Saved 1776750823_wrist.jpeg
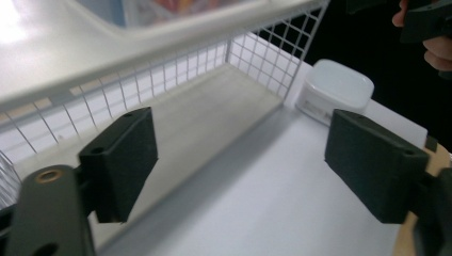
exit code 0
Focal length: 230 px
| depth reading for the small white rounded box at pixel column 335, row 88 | 40.6 cm |
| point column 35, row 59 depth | 12.4 cm |
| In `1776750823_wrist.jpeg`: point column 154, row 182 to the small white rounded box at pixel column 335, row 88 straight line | 33.6 cm |
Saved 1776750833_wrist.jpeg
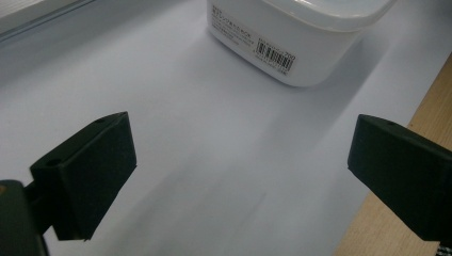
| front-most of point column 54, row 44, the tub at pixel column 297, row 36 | the tub at pixel column 297, row 36 |
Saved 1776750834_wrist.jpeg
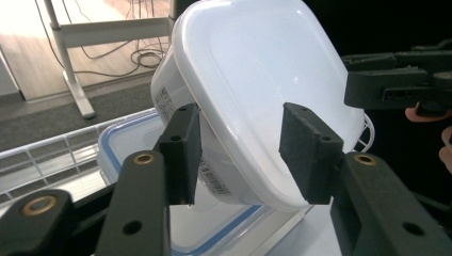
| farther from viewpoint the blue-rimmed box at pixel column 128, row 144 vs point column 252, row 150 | the blue-rimmed box at pixel column 128, row 144 |
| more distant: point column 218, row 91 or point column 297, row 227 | point column 297, row 227 |
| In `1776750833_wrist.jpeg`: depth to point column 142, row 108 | 15.1 cm |
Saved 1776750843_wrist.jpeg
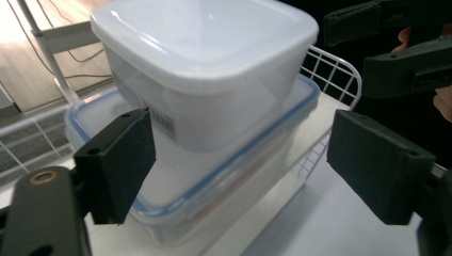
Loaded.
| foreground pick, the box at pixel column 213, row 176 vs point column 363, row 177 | point column 363, row 177 |
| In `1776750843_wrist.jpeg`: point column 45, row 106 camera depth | 140.6 cm |
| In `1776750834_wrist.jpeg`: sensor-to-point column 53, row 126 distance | 127.3 cm |
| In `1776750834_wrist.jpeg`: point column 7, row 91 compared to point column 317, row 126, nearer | point column 317, row 126 |
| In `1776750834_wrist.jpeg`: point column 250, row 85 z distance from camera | 14.6 cm |
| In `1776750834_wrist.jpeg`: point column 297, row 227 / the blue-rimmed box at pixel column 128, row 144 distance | 38.6 cm |
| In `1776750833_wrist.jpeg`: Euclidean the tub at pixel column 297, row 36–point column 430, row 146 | 8.9 cm |
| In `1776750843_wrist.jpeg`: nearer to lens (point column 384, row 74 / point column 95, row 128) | point column 384, row 74 |
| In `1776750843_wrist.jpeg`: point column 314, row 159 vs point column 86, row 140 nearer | point column 86, row 140 |
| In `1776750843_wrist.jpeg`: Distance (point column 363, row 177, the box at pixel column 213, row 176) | 8.3 cm |
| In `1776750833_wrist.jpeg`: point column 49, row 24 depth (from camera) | 17.9 cm |
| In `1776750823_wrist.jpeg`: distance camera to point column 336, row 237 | 29.3 cm |
